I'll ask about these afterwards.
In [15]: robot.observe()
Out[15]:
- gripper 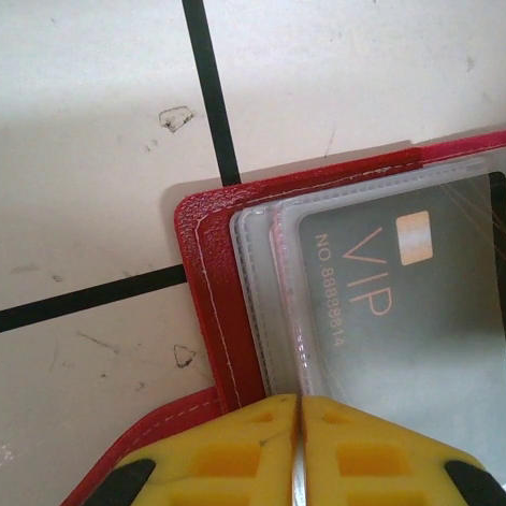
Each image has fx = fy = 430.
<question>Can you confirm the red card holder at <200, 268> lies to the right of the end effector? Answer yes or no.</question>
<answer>No</answer>
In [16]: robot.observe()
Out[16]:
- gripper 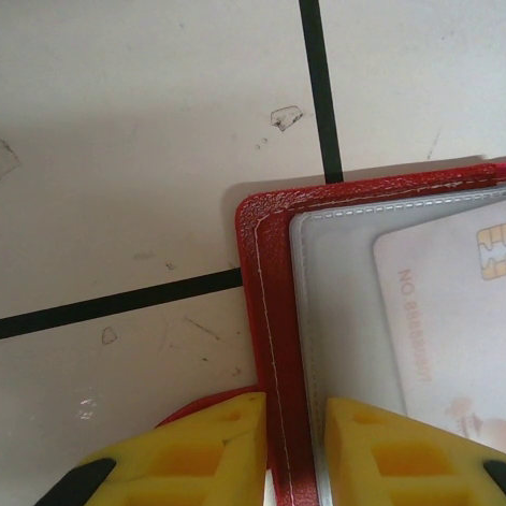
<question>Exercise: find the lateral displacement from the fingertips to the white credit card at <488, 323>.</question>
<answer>About 4.2 cm right.</answer>
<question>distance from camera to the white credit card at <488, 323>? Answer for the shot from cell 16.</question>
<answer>Somewhere near 9.3 cm.</answer>
